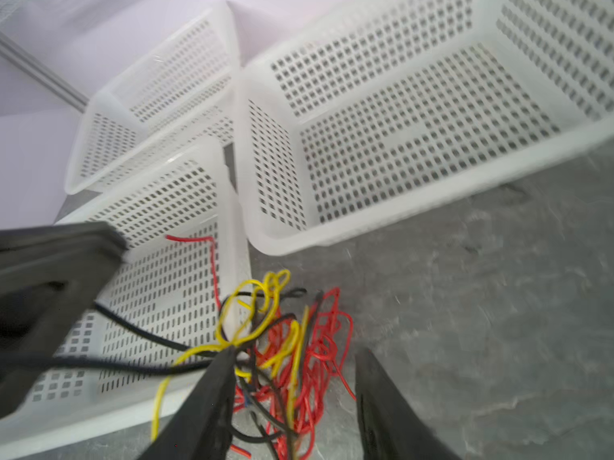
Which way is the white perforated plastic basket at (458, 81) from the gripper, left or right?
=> right
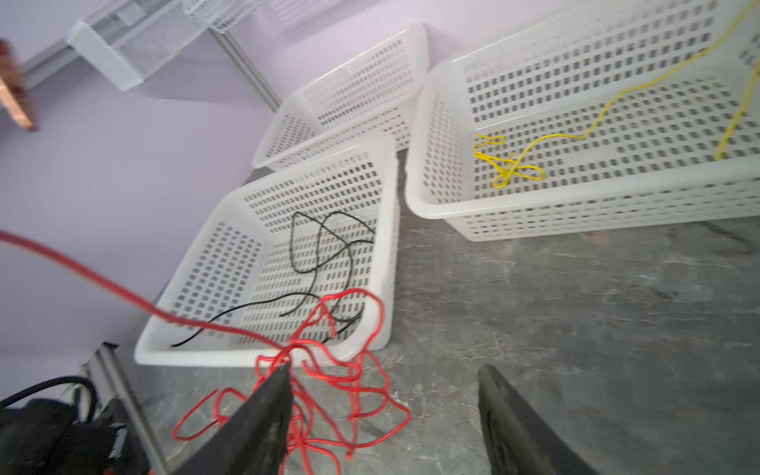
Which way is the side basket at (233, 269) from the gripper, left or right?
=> left
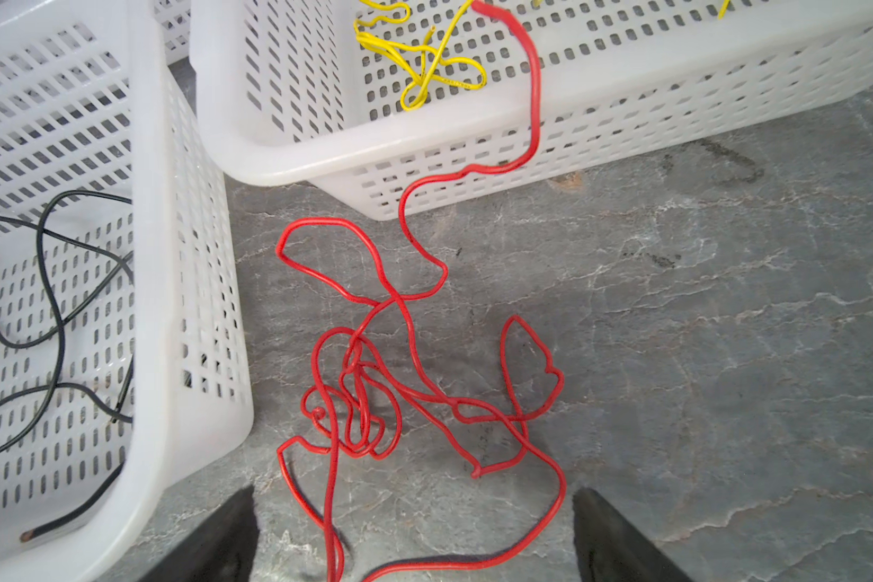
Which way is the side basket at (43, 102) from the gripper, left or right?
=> left
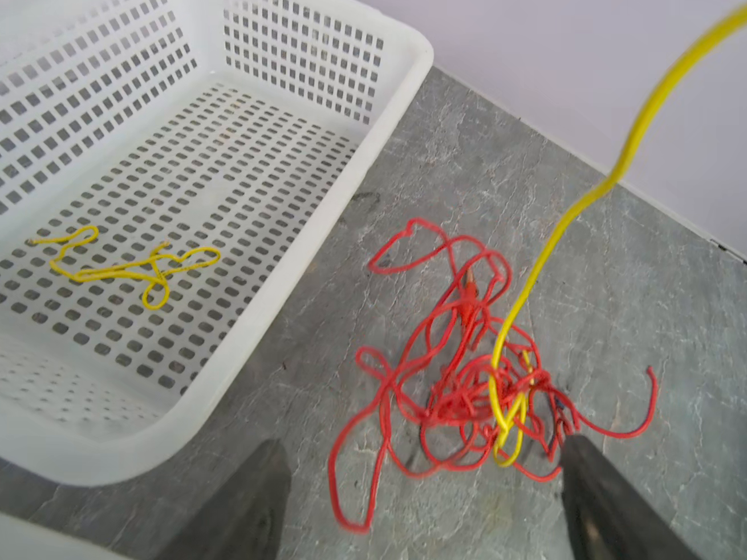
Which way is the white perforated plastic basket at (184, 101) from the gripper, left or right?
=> left
